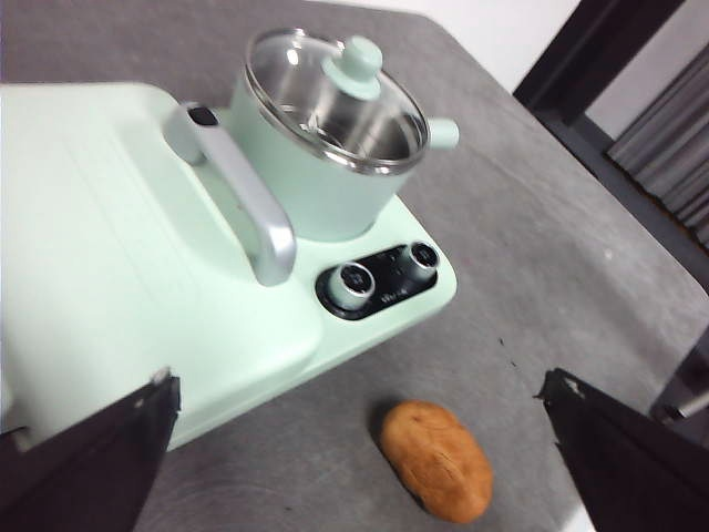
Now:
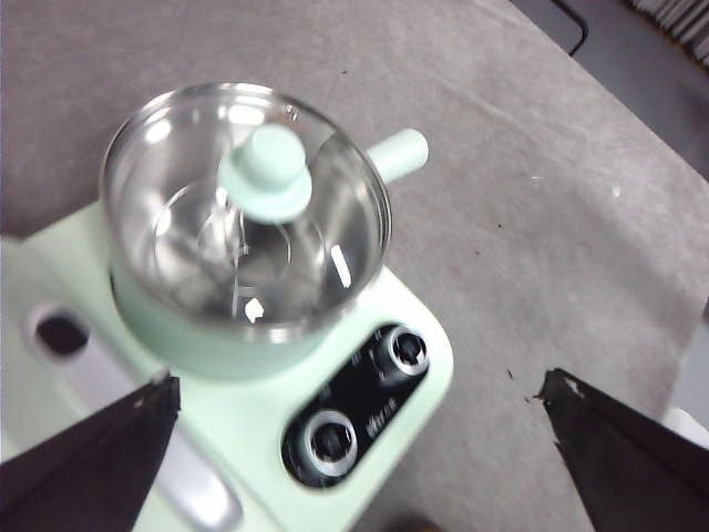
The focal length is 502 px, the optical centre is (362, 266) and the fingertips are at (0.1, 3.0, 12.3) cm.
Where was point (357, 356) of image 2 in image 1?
[381, 254]
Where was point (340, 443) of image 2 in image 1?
[363, 284]
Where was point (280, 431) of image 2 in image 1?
[316, 274]
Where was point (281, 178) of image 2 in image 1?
[364, 68]
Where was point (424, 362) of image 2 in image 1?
[434, 269]
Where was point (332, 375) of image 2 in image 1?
[361, 257]
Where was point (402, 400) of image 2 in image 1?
[412, 293]
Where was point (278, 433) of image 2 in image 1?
[314, 274]
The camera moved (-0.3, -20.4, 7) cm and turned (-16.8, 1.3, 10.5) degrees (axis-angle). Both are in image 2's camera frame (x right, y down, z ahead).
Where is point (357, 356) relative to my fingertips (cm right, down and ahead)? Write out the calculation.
Same point in image 1: (381, 254)
Lens distortion: small
With the camera's turn undone = (381, 254) rotated by (16.8, -1.3, -10.5) degrees = (354, 100)
Disparity in y = 100 - 356 = -256 px
Pixels from centre = 100 - 266 = -166 px
Depth = (focal length · move down - pixels from centre · move ahead) / disparity = (502 · (-20.4) - (-166) · 7) / (-256) = (-10240.8 - (-1162)) / (-256) = -9078.8 / (-256) = 35.5 cm
Right of the camera = (x - centre x) · depth / focal length = (357 - 362) · 35.5 / 502 = -0.4 cm
Down from the camera = (y - centre y) · depth / focal length = (356 - 266) · 35.5 / 502 = 6.4 cm
Offset = (right, down, depth) - fingertips = (-0.4, 6.4, 35.5) - (0.1, 3.0, 12.3) = (-0.5, 3.4, 23.2) cm
If I closed now, would that point be between the fingertips? no
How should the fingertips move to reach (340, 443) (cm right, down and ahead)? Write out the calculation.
Same point in image 1: (363, 284)
Lens distortion: small
With the camera's turn undone = (363, 284) rotated by (16.8, -1.3, -10.5) degrees = (341, 135)
Disparity in y = 135 - 443 = -308 px
Pixels from centre = 135 - 266 = -131 px
Depth = (focal length · move down - pixels from centre · move ahead) / disparity = (502 · (-20.4) - (-131) · 7) / (-308) = (-10240.8 - (-917)) / (-308) = -9323.8 / (-308) = 30.3 cm
Right of the camera = (x - centre x) · depth / focal length = (340 - 362) · 30.3 / 502 = -1.3 cm
Down from the camera = (y - centre y) · depth / focal length = (443 - 266) · 30.3 / 502 = 10.7 cm
Offset = (right, down, depth) - fingertips = (-1.3, 10.7, 30.3) - (0.1, 3.0, 12.3) = (-1.4, 7.7, 18.0) cm
If I closed now, would that point be between the fingertips? no
